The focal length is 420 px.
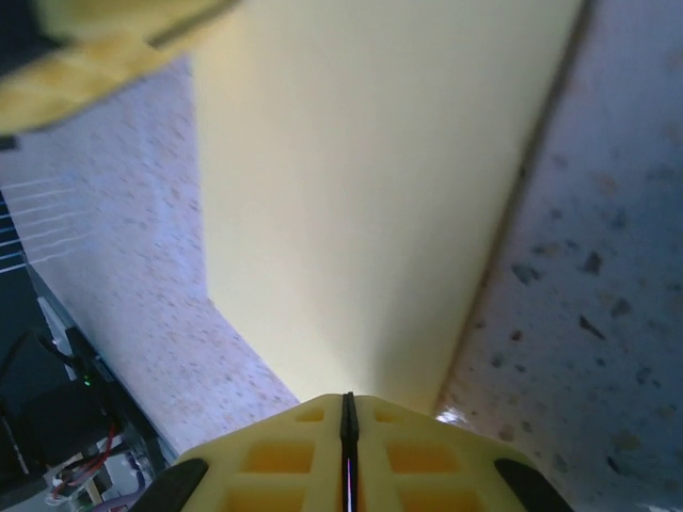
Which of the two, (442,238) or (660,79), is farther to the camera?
(442,238)

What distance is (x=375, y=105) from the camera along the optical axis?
0.076 meters

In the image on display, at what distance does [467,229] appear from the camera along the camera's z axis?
71 mm

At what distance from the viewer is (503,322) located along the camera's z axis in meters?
0.072

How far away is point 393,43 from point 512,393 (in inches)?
2.55

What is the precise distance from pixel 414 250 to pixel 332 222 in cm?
2.2

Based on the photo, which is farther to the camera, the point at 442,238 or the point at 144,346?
the point at 144,346

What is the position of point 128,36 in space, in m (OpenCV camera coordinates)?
(-0.041, -0.043, 0.079)

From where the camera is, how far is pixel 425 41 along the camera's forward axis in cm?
6.5

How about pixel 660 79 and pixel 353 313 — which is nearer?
pixel 660 79

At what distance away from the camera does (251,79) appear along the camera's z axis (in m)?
0.098

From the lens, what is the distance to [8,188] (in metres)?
0.458

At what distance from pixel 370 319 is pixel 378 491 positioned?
0.046 metres

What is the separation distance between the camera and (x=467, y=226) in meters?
0.071

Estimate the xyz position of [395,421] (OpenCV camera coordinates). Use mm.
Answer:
(9, 29, 75)

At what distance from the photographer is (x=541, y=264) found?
0.064m

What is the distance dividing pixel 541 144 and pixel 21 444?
43.2 cm

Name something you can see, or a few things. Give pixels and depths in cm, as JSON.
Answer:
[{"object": "paper", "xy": [374, 182], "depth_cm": 8.2}]
